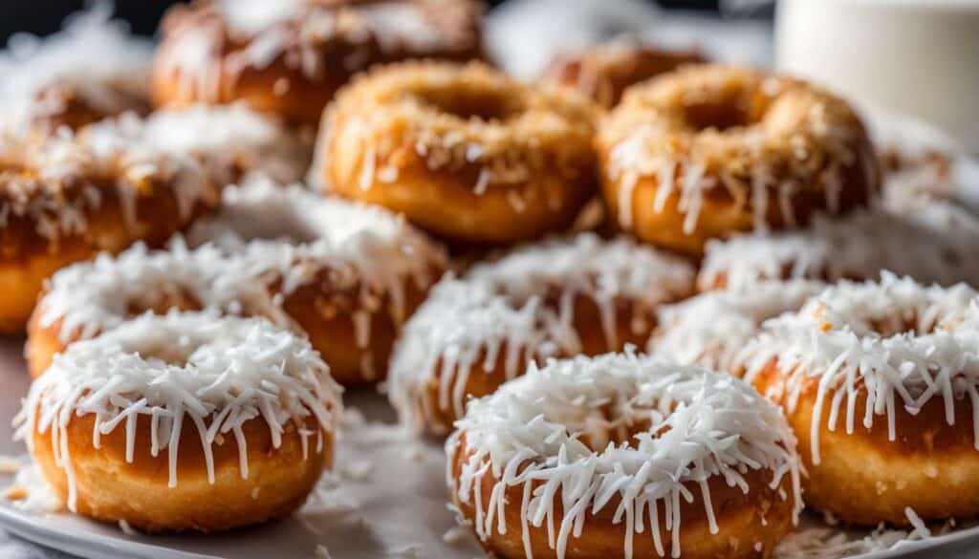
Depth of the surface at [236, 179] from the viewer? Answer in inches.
about 26.9 inches
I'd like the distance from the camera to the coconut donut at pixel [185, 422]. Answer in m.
about 0.505 meters
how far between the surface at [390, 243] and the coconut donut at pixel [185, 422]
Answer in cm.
about 13.1 centimeters
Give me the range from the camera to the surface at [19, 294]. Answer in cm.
about 61.9 centimeters
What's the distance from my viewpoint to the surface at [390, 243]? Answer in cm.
about 62.0 centimeters
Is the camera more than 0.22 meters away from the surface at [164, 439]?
yes
